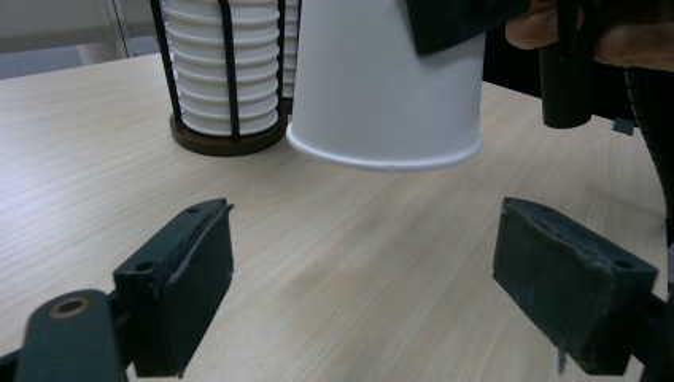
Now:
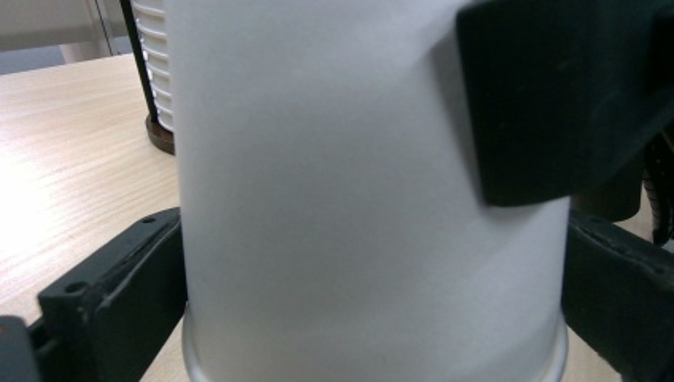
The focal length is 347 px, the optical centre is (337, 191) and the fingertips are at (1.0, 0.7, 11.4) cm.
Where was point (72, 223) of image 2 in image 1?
[103, 216]
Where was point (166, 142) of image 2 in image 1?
[189, 140]
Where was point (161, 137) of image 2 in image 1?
[184, 136]
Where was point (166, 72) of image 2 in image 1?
[192, 73]
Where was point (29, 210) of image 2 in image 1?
[64, 203]
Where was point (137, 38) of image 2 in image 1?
[165, 40]
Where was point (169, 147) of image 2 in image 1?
[192, 145]
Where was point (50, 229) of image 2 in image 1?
[83, 222]
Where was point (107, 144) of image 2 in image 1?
[133, 141]
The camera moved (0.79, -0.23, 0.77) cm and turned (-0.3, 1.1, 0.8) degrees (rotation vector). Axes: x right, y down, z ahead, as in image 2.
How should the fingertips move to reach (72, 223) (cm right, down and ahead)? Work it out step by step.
Match in image 1: (103, 216)
Lens distortion: small
Corrected for the turn = (103, 216) rotated by (0.3, -1.1, -0.8) degrees = (94, 218)
Shift in x = 94 - 72 = 22 px
Pixels from centre = 94 - 337 = -243 px
Depth = (focal length · move right - pixels from centre · move ahead) / shift = (347 · 0.79 - (-243) · 0.77) / 22 = (274.13 - (-187.11)) / 22 = 461.24 / 22 = 21.0 cm
Right of the camera ≈ -16.2 cm
Down from the camera ≈ 2.0 cm
Offset = (right, down, depth) - fingertips = (-16.2, 2.0, 21.0) - (1.0, 0.7, 11.4) = (-17.2, 1.3, 9.6) cm
Is that point where the fingertips would close? no
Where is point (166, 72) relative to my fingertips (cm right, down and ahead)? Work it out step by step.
Match in image 1: (192, 73)
Lens distortion: small
Corrected for the turn = (192, 73) rotated by (0.3, -1.1, -0.8) degrees = (182, 72)
Shift in x = 182 - 166 = 16 px
Pixels from centre = 182 - 337 = -155 px
Depth = (focal length · move right - pixels from centre · move ahead) / shift = (347 · 0.79 - (-155) · 0.77) / 16 = (274.13 - (-119.35)) / 16 = 393.48 / 16 = 24.6 cm
Right of the camera = (x - centre x) · depth / focal length = (166 - 337) · 24.6 / 347 = -12.1 cm
Down from the camera = (y - centre y) · depth / focal length = (72 - 191) · 24.6 / 347 = -8.4 cm
Offset = (right, down, depth) - fingertips = (-12.1, -8.4, 24.6) - (1.0, 0.7, 11.4) = (-13.1, -9.1, 13.2) cm
Is that point where the fingertips would close? no
